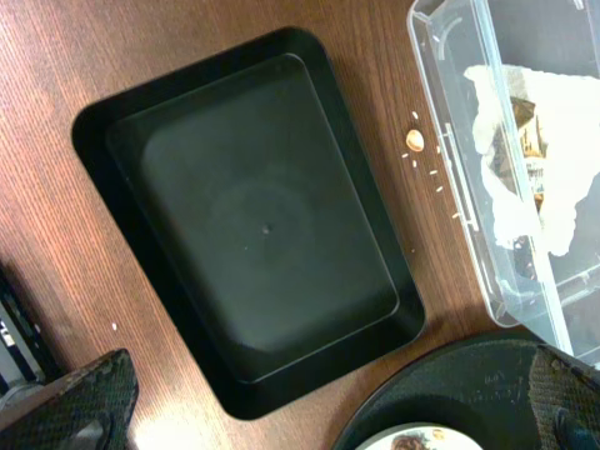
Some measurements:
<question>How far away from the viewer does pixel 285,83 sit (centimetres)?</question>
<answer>about 33.3 cm</answer>
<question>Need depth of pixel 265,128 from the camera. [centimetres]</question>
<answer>about 33.7 cm</answer>
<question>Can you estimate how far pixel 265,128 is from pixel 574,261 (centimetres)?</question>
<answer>about 33.7 cm</answer>
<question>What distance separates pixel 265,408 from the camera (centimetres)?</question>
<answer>about 35.0 cm</answer>
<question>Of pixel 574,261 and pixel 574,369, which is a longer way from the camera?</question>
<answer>pixel 574,261</answer>
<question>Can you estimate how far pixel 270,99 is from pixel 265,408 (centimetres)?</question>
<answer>about 26.0 cm</answer>
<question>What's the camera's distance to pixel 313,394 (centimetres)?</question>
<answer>about 38.3 cm</answer>
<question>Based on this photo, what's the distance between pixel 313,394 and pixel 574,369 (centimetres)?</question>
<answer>about 33.7 cm</answer>
